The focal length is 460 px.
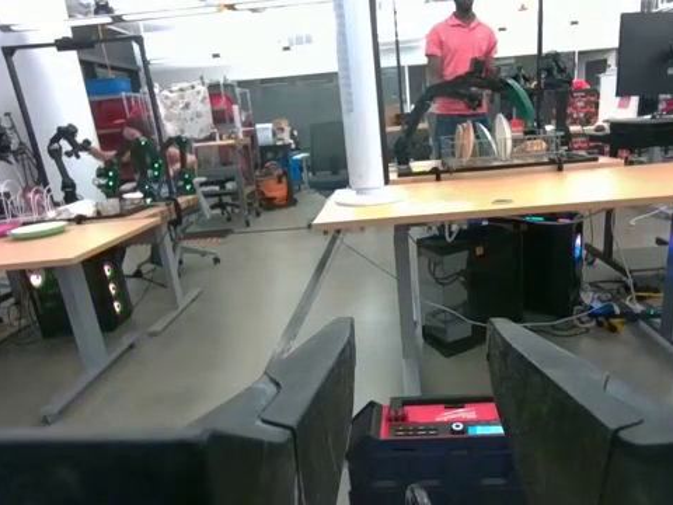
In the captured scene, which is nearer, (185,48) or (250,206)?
(185,48)

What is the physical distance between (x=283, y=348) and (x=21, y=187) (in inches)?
68.22

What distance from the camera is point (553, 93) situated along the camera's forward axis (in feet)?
8.057

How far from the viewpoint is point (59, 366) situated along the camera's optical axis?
2.384 meters

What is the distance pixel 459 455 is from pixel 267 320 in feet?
6.088

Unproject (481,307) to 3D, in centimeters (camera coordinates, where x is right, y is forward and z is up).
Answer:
(68.6, 208.5, -26.1)

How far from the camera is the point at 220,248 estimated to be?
14.209 ft

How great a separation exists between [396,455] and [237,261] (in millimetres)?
3085

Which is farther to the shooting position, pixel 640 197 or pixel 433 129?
pixel 433 129

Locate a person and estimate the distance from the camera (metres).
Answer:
[461,51], 2.608 metres

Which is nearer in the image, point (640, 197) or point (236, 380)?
point (640, 197)

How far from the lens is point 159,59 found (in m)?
4.742

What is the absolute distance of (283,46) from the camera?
4.661 metres

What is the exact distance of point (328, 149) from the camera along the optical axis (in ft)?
15.987

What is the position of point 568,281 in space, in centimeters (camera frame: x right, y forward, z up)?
(117.0, 218.2, -14.5)

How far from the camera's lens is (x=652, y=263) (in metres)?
2.457

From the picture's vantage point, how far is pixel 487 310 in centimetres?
209.2

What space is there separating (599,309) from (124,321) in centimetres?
264.8
